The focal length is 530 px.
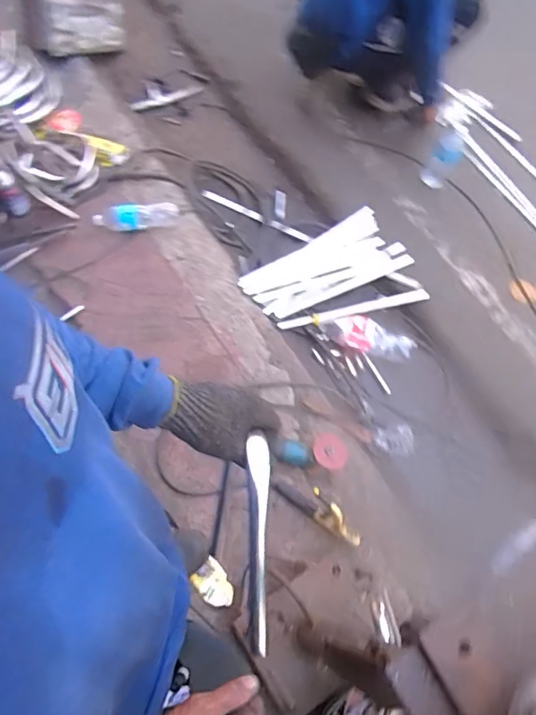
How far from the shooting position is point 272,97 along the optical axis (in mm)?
2049

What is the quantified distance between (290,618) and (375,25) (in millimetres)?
1722

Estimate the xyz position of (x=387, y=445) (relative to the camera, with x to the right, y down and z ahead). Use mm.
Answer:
(362, 268, 1593)

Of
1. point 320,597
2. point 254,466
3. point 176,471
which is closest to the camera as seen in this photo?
point 254,466

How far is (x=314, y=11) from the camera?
185.3 cm

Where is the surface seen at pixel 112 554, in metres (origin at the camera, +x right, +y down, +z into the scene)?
(-0.109, 0.139, 0.369)

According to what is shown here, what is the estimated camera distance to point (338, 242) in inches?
70.28

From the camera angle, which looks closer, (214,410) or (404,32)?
(214,410)

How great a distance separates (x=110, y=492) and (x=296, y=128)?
76.66 inches

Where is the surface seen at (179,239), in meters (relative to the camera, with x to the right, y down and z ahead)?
(-0.277, -0.371, 1.651)

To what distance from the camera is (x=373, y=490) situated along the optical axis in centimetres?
144.6

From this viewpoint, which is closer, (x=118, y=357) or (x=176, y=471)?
(x=118, y=357)

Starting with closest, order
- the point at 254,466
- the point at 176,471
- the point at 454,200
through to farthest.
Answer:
1. the point at 254,466
2. the point at 176,471
3. the point at 454,200

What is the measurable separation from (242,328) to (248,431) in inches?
41.89

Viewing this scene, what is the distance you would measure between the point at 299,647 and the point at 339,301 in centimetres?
102.1

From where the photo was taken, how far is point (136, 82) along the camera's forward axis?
6.763 ft

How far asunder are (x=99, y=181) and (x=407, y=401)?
3.983 ft

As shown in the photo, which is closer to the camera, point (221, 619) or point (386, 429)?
point (221, 619)

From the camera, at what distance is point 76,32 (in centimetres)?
183.1

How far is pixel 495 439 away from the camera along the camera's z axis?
163.4cm

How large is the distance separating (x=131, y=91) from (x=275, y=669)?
6.704 feet

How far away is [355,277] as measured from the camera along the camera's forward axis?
1.733 m

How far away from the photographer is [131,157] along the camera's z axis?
1.709 meters
